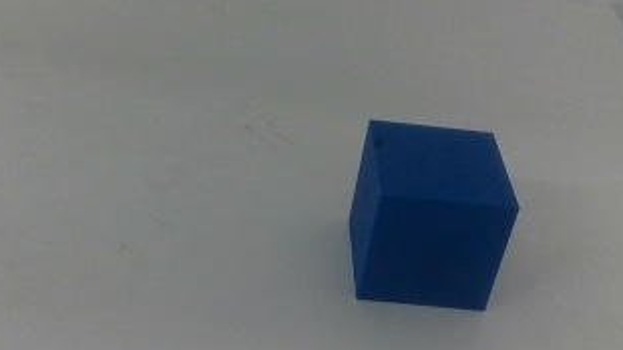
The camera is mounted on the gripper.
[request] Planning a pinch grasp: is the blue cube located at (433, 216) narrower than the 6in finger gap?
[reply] yes
